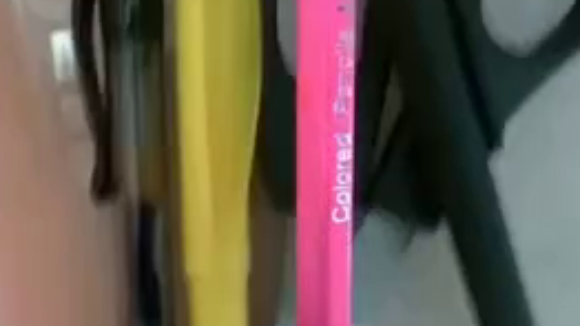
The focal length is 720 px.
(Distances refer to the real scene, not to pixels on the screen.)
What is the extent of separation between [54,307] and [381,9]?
0.073m

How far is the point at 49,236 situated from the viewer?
12.0 centimetres

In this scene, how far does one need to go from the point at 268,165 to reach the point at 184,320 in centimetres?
2.8

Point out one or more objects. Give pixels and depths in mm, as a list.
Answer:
- thin pink pencil (326, 74): 88 mm
- yellow marker (213, 140): 105 mm
- black pen (122, 94): 105 mm

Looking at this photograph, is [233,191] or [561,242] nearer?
[233,191]

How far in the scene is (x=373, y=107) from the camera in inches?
4.53

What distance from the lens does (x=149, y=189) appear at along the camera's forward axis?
107mm

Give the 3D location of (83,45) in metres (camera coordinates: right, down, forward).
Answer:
(-0.033, -0.018, 0.112)

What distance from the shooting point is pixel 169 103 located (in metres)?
0.107

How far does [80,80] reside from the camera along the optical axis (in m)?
0.114

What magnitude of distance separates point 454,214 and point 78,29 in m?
0.066

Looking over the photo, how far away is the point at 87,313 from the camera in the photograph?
0.122m

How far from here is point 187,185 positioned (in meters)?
0.106

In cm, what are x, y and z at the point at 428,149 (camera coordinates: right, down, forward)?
(2.2, -0.2, 11.6)

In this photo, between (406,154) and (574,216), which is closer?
(406,154)

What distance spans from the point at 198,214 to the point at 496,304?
0.052 meters

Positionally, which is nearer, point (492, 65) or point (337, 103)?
point (337, 103)

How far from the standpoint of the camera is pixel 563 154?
13.8cm
